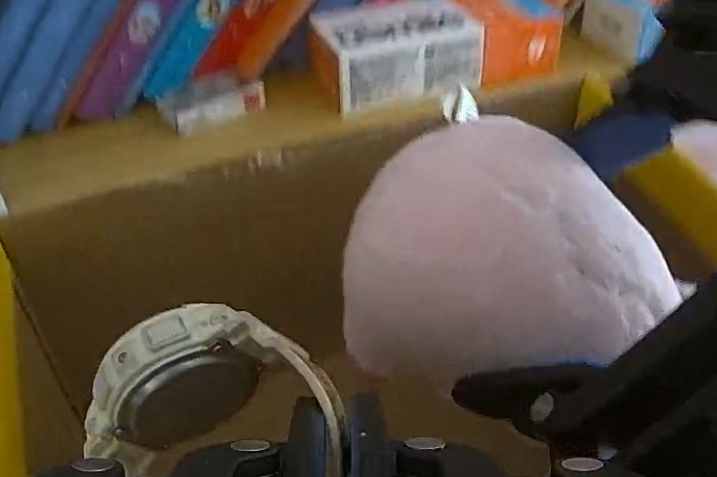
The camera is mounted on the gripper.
1. With columns numbered from the left edge, is the column shift that would bring the plush to the centre negative or positive?
[A] positive
[B] negative
B
2. Which side of the frame should the arm head for if it wants to avoid the plush: right or left?
[A] right
[B] left
B
